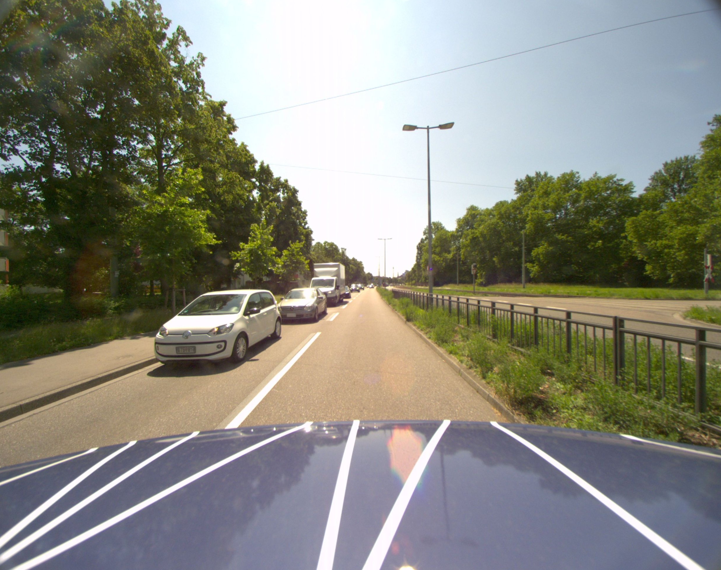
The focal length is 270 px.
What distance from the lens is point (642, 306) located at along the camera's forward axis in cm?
1595

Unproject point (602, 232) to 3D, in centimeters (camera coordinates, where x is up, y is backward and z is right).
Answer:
(922, -4768, 4232)

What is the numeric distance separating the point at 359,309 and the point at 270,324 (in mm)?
10078

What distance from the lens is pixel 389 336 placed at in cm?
838

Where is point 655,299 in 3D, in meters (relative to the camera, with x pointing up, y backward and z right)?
(-1.06, -19.86, 21.47)

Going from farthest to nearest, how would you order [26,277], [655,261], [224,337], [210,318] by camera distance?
1. [26,277]
2. [655,261]
3. [210,318]
4. [224,337]

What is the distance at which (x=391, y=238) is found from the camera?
141 ft

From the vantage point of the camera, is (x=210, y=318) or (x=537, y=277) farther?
(x=537, y=277)

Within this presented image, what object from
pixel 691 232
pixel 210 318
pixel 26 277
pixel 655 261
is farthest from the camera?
pixel 26 277

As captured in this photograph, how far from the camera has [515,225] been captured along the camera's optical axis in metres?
63.4

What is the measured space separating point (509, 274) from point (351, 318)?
59508 millimetres

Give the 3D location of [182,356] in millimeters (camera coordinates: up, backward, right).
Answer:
(-1299, -4788, -3248)

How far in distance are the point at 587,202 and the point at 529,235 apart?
10.3 meters

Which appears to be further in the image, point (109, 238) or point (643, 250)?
point (643, 250)

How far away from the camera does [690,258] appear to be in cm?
3170

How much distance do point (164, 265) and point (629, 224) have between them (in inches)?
2094

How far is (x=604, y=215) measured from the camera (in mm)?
55194

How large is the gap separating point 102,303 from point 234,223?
1289 centimetres

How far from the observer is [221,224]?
2242 centimetres

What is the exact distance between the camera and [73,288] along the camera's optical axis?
35.6 feet

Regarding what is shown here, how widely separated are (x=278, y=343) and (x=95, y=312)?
9.65 m

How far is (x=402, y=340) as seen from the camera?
7711mm

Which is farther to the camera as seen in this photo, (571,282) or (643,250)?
(571,282)
